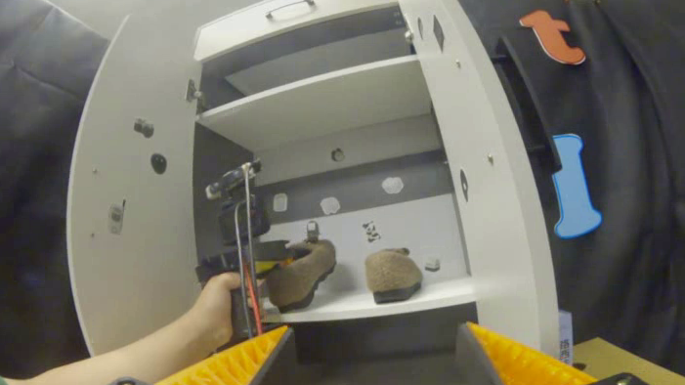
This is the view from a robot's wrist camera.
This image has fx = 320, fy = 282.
(1) I'd like the distance from the camera to pixel column 427, row 223. Measure in centimeters. Roughly is fine. Tell me briefly.
Solution: I'd say 70 cm.
(2) depth of the shoe cabinet located at column 334, row 106
Measure in centimeters. Roughly is fine. Tell me briefly. (Use "skip" if it's out of view.)
Solution: Estimated at 68 cm.
(3) What's the camera depth reading for pixel column 455, row 90 (centimeters)? Roughly is fine. Tell me briefly.
Solution: 28 cm, roughly.
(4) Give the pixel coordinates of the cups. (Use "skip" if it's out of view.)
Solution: skip
